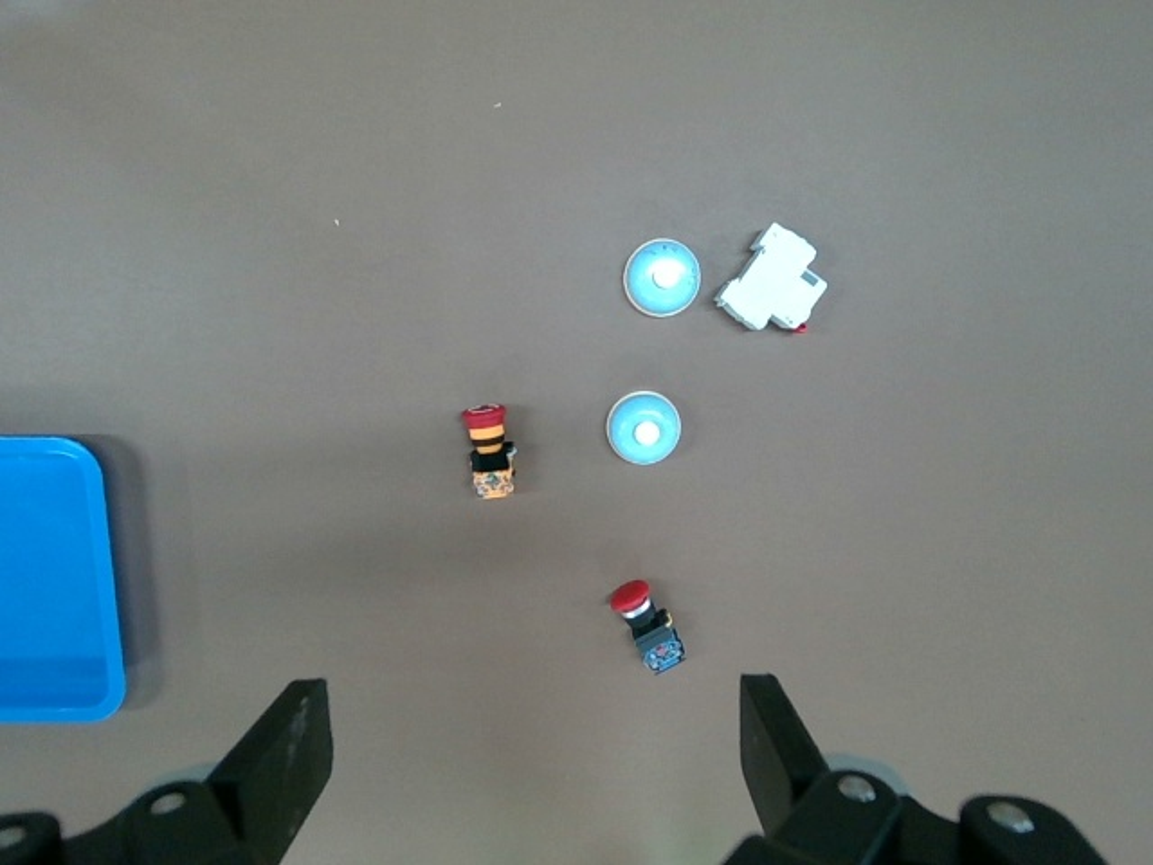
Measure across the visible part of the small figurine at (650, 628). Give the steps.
Physical size ~ 8.1 cm
Edges: (626, 585), (671, 665)
Apparent size = sqrt((671 - 626)**2 + (665 - 585)**2) = 92 px
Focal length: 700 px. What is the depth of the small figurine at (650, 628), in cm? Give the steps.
Depth = focal length * physical size / apparent size = 700 * 8.1 / 92 = 61.6 cm
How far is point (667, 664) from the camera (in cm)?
61.9
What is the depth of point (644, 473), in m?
0.621
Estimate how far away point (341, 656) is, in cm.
65.1
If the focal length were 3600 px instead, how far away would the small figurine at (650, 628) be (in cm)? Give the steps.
Depth = focal length * physical size / apparent size = 3600 * 8.1 / 92 = 317.0 cm
